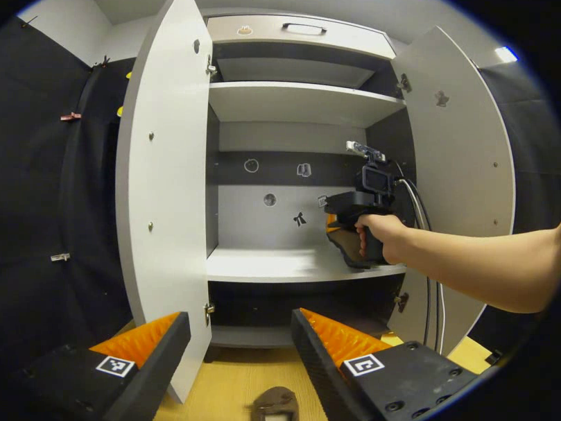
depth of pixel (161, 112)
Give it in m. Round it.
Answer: That's 0.20 m.
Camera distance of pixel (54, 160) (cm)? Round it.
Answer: That's 52 cm.
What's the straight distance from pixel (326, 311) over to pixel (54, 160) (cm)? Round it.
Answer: Roughly 120 cm in a straight line.
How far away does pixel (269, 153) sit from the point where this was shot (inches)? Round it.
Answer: I'd say 27 in.
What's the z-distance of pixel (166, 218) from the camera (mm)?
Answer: Around 230 mm.
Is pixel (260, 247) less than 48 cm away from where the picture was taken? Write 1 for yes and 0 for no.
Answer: 0
